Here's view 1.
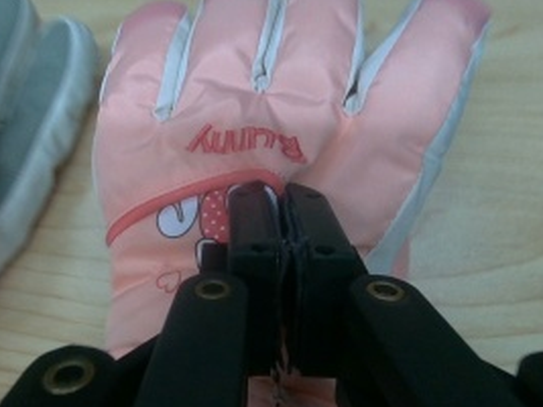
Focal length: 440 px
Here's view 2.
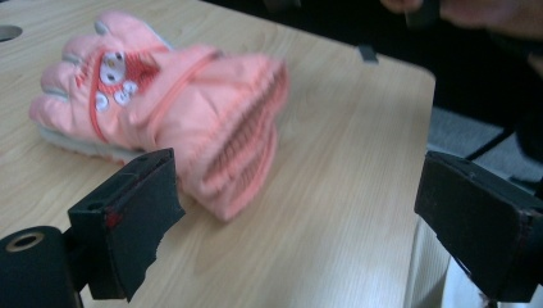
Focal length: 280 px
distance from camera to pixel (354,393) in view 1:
7.3 cm
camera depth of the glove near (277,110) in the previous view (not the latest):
12.6 cm
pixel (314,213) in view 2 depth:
21.9 cm
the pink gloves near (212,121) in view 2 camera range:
16.6 cm
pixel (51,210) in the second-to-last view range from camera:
16.6 cm
